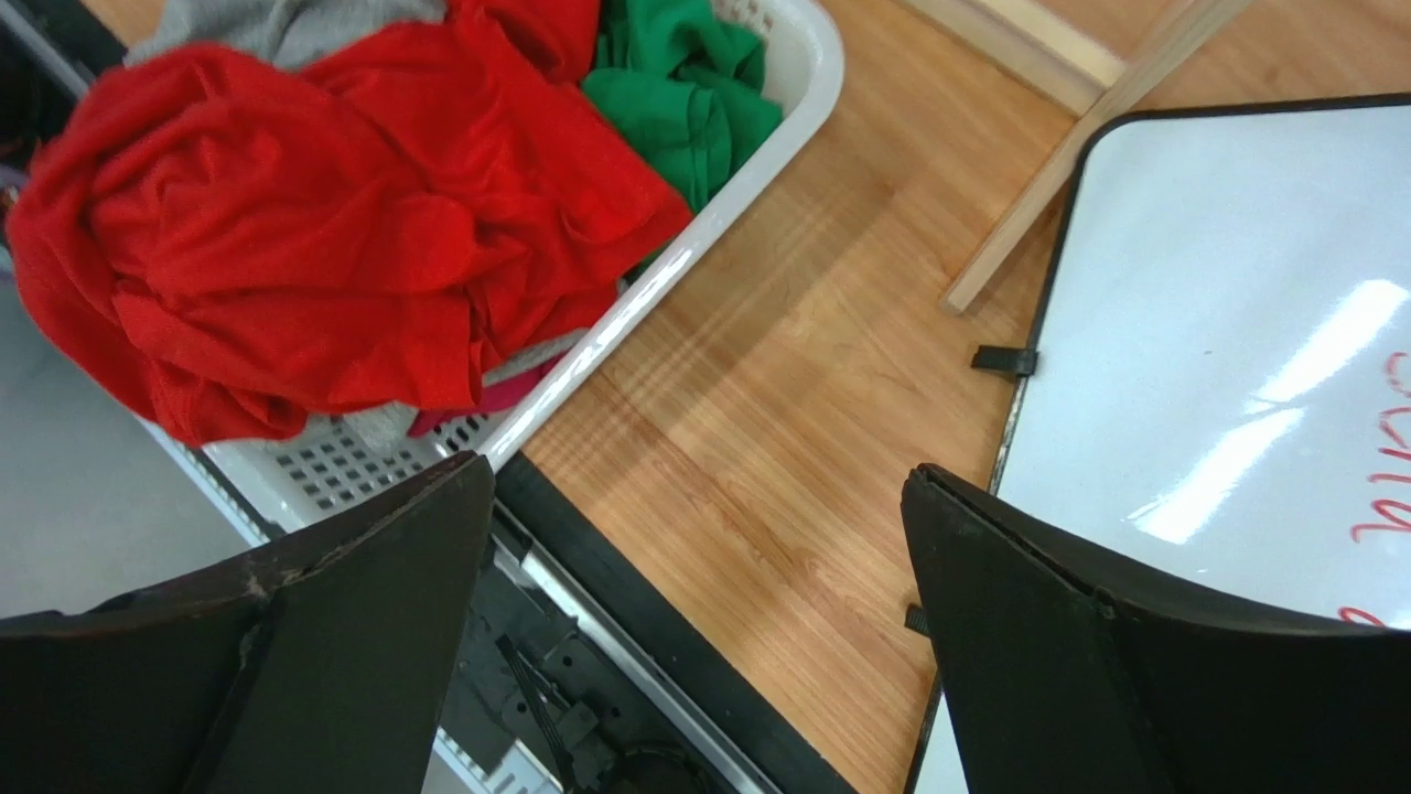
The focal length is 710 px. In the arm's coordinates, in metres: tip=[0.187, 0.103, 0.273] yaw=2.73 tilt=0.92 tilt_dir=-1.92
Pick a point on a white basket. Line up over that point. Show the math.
White basket: at (311, 478)
Spot straight below the gripper: (740, 440)
Error right in the picture ≈ -0.214 m
Error up in the picture ≈ -0.017 m
Picture right, in the arm's axes = (cos(yaw), sin(yaw)) = (cos(2.73), sin(2.73)) = (-0.916, 0.400)
Picture up, in the arm's axes = (-sin(yaw), cos(yaw)) = (-0.400, -0.916)
Move = error right × picture right + error up × picture up = -0.214 × (-0.916, 0.400) + (-0.017) × (-0.400, -0.916) = (0.203, -0.070) m
Target = tip + move = (0.187, 0.103) + (0.203, -0.070) = (0.390, 0.033) m
Length of the move = √(0.203² + (-0.070)²) = 0.215 m
Lined up before moving (within 0.02 m)? 0.215 ≥ 0.02, so no
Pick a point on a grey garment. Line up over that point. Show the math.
Grey garment: at (287, 31)
Spot straight below the gripper: (740, 440)
Error right in the picture ≈ -0.207 m
Error up in the picture ≈ 0.195 m
Picture right, in the arm's axes = (cos(yaw), sin(yaw)) = (cos(2.73), sin(2.73)) = (-0.916, 0.400)
Picture up, in the arm's axes = (-sin(yaw), cos(yaw)) = (-0.400, -0.916)
Move = error right × picture right + error up × picture up = -0.207 × (-0.916, 0.400) + 0.195 × (-0.400, -0.916) = (0.112, -0.261) m
Target = tip + move = (0.187, 0.103) + (0.112, -0.261) = (0.299, -0.158) m
Length of the move = √(0.112² + (-0.261)²) = 0.284 m
Lined up before moving (within 0.02 m)? 0.284 ≥ 0.02, so no
